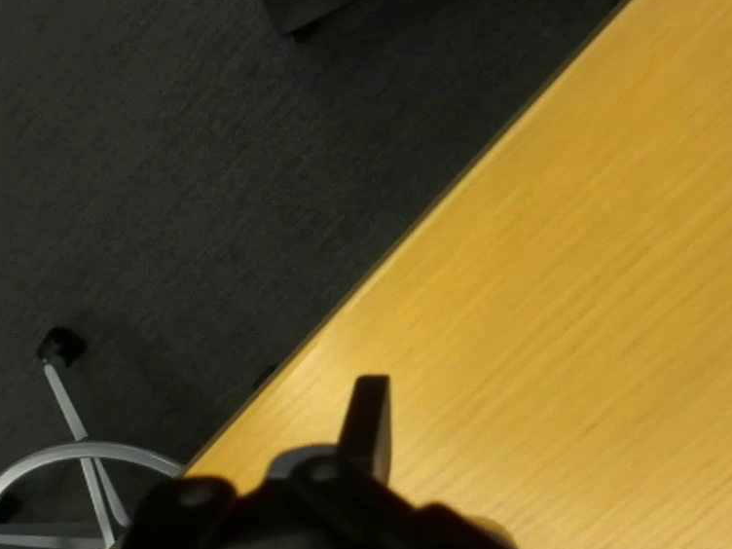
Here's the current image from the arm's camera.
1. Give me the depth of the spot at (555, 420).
about 271 mm
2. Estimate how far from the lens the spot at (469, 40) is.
about 1143 mm
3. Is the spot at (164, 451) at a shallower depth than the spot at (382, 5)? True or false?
false
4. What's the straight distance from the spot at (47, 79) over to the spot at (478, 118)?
about 715 mm
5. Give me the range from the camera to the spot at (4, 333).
about 1421 mm
